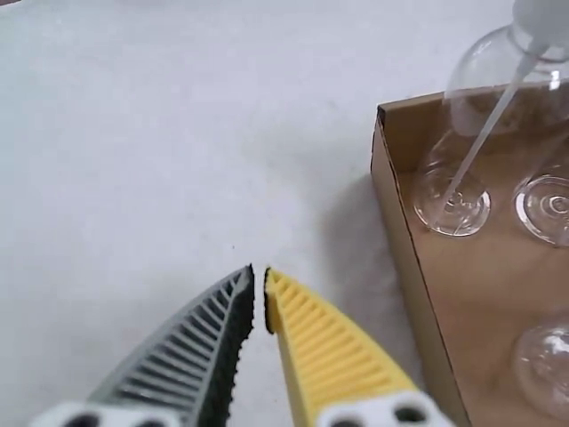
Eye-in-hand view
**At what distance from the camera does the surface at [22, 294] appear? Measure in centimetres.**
18.6cm

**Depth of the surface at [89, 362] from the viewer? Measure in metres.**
0.172m

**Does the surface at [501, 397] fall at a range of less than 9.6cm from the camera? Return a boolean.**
False

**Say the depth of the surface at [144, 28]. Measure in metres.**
0.246m

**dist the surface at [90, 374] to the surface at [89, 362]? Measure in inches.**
0.2in

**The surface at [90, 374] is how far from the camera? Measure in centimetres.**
17.0cm

